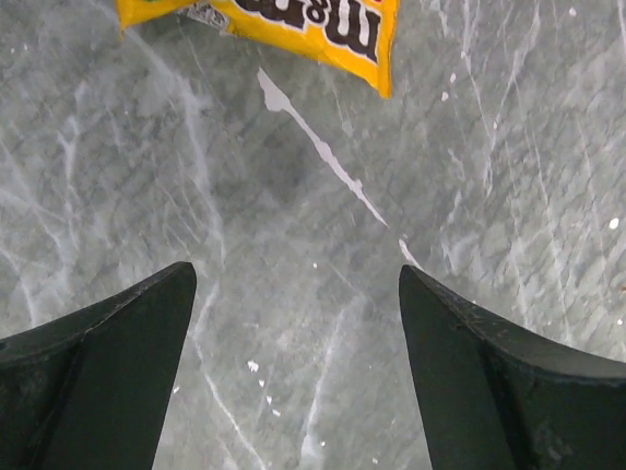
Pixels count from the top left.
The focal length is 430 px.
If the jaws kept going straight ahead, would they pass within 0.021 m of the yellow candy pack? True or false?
false

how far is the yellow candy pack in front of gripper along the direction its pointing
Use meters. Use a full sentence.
The approach-axis offset between the TCP and the yellow candy pack is 0.10 m.

